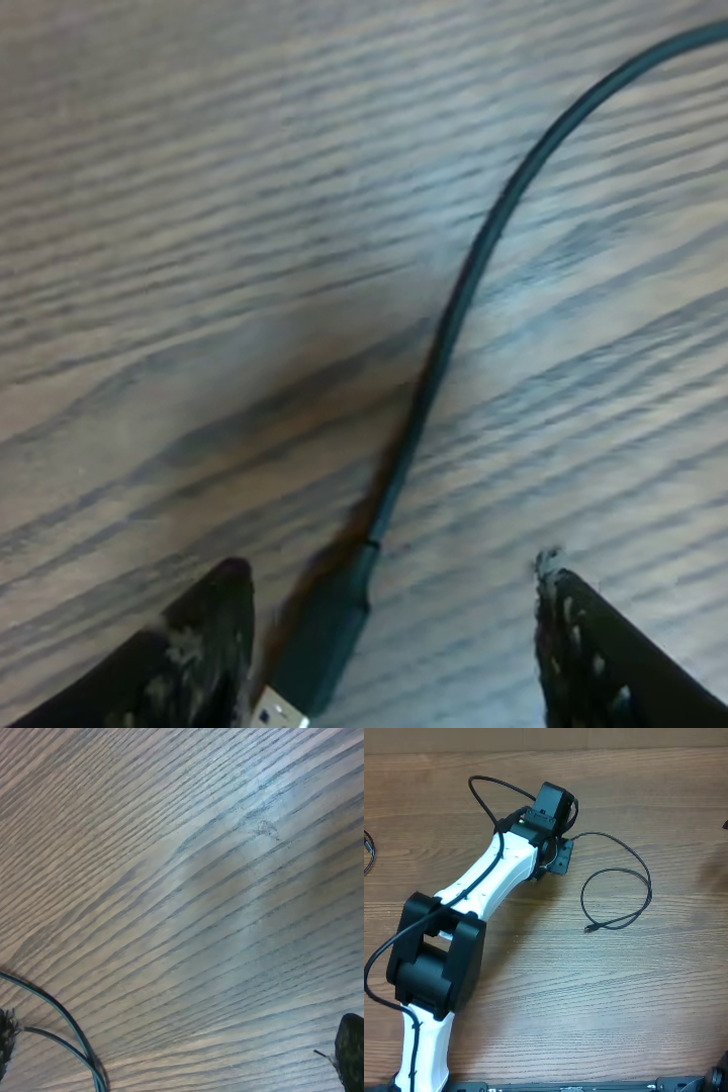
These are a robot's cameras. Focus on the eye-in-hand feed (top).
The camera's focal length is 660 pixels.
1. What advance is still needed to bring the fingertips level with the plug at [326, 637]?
About 27mm.
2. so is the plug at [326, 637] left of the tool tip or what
Yes.
